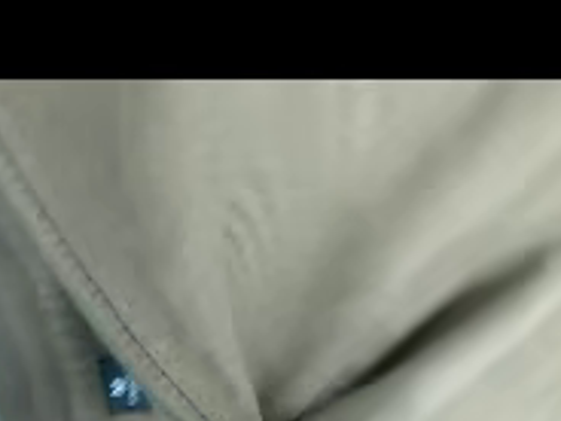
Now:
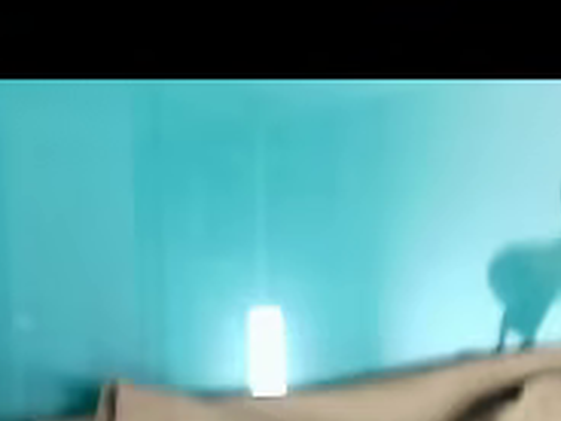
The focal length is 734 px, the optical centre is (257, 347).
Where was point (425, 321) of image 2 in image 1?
out of view
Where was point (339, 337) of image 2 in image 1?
out of view
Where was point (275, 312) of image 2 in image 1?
out of view
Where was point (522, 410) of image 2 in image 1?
out of view
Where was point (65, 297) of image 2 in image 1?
out of view
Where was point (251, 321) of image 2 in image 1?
out of view
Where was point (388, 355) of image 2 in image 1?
out of view
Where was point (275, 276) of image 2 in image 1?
out of view
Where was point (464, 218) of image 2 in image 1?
out of view
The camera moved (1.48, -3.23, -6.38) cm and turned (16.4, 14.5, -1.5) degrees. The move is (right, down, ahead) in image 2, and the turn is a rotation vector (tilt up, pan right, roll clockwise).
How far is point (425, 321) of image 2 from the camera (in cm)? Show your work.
Same point in image 1: out of view, so can't triangulate
Estimated depth ≈ 42.0 cm
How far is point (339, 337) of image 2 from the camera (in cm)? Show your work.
Same point in image 1: out of view, so can't triangulate
Estimated depth ≈ 37.5 cm
